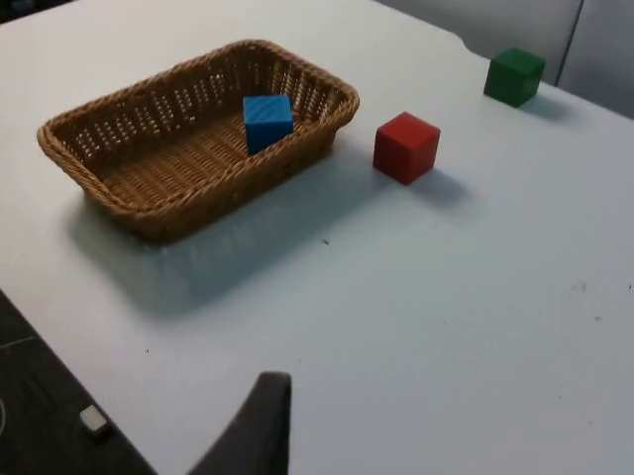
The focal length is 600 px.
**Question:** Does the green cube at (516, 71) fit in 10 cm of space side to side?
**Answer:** yes

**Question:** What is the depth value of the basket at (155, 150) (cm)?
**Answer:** about 67.1 cm

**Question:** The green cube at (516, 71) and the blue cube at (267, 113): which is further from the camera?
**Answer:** the green cube

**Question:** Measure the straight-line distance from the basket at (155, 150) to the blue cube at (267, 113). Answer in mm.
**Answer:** about 139 mm

